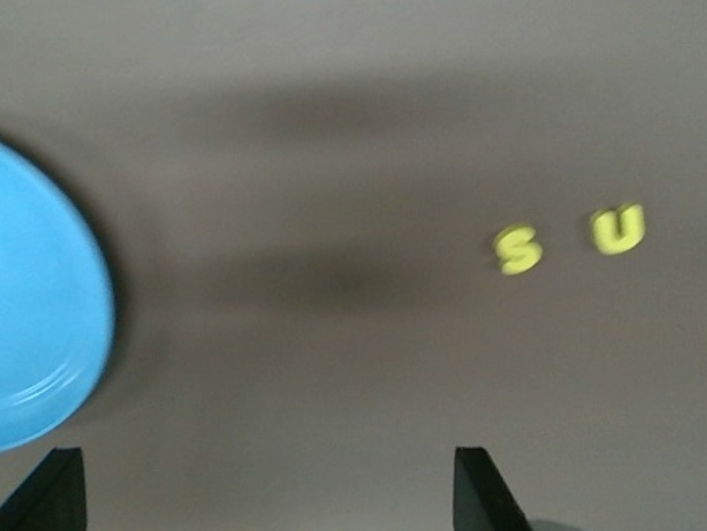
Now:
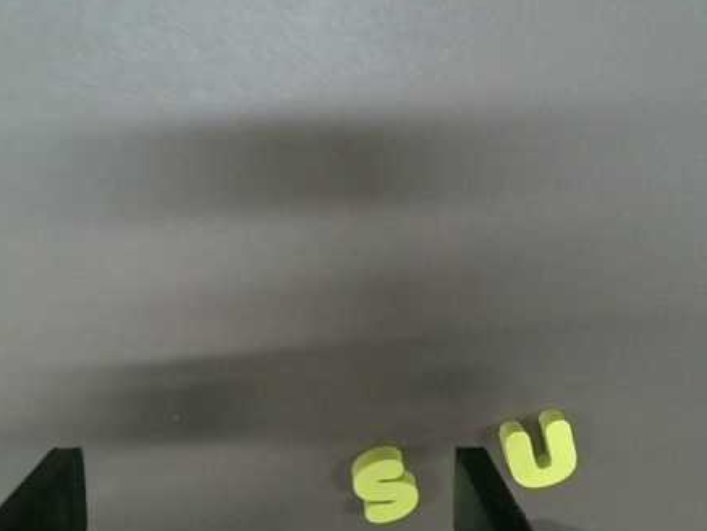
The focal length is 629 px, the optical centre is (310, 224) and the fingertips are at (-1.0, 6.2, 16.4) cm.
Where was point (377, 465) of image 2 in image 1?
[513, 233]
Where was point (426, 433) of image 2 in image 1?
[544, 216]
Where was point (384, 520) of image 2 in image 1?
[516, 271]
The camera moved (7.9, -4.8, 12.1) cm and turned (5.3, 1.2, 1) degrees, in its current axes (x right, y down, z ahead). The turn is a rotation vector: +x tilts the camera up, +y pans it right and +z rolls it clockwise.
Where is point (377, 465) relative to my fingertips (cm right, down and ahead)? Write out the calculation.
Match in image 1: (513, 233)
Lens distortion: small
Corrected for the turn = (513, 233) rotated by (-5.3, -1.2, -1) degrees = (500, 288)
Shift in y = 288 - 465 = -177 px
Pixels from centre = 288 - 224 = 64 px
Depth = (focal length · move down - pixels from centre · move ahead) / shift = (629 · (-4.8) - 64 · 12.1) / (-177) = (-3019.2 - 774.4) / (-177) = -3793.6 / (-177) = 21.4 cm
Right of the camera = (x - centre x) · depth / focal length = (377 - 310) · 21.4 / 629 = 2.3 cm
Down from the camera = (y - centre y) · depth / focal length = (465 - 224) · 21.4 / 629 = 8.2 cm
From the fingertips = (right, down, depth) - fingertips = (2.3, 8.2, 21.4) - (-1.0, 6.2, 16.4) = (3.3, 2.0, 5.0) cm
Would closing now pinch that exact spot? no
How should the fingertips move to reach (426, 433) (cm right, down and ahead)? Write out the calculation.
Match in image 1: (544, 216)
Lens distortion: small
Corrected for the turn = (544, 216) rotated by (-5.3, -1.2, -1) degrees = (530, 270)
Shift in y = 270 - 433 = -163 px
Pixels from centre = 270 - 224 = 46 px
Depth = (focal length · move down - pixels from centre · move ahead) / shift = (629 · (-4.8) - 46 · 12.1) / (-163) = (-3019.2 - 556.6) / (-163) = -3575.8 / (-163) = 21.9 cm
Right of the camera = (x - centre x) · depth / focal length = (426 - 310) · 21.9 / 629 = 4.0 cm
Down from the camera = (y - centre y) · depth / focal length = (433 - 224) · 21.9 / 629 = 7.3 cm
From the fingertips = (right, down, depth) - fingertips = (4.0, 7.3, 21.9) - (-1.0, 6.2, 16.4) = (5.0, 1.1, 5.5) cm
Would closing now pinch that exact spot? no
